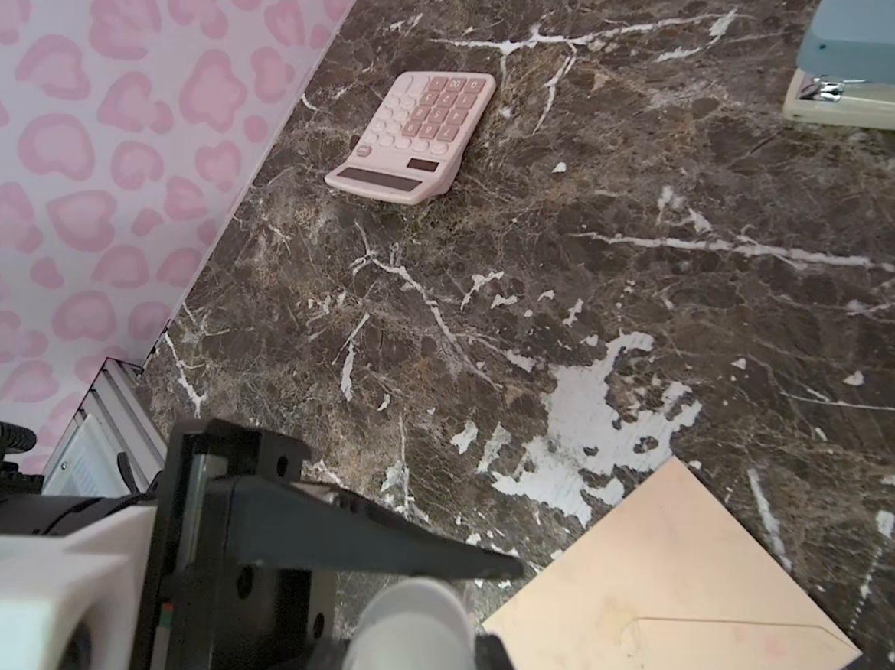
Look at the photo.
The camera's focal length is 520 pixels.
1. Is it wrong to say the pink calculator isn't to the left of the envelope?
yes
2. Scanning the picture right to left like Arabic text, which would you reach first, the envelope or the pink calculator?
the envelope
3. If someone denied that the pink calculator is farther from the camera than the envelope, would they be wrong or right?
wrong
4. Is it correct to say that the envelope sits nearer to the camera than the pink calculator?
yes
5. If you spun the picture half a turn, which of the pink calculator or the envelope would sit higher in the frame?
the envelope
6. A scanner reads this picture one horizontal line at a time, beginning with the bottom line. Which of the envelope or the pink calculator does it reach first?
the envelope
